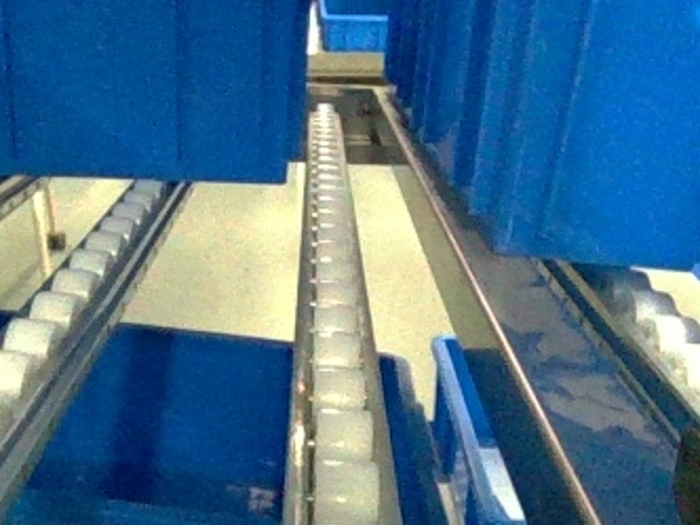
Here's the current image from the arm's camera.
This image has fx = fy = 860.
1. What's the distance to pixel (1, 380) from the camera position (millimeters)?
366 mm
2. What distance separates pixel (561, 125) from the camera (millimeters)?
437 mm
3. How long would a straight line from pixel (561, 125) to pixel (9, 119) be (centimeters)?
45.0 cm
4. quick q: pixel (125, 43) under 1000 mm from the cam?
Yes
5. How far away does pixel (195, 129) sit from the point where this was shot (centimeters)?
67.4 cm
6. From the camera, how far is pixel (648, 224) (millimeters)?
459 mm
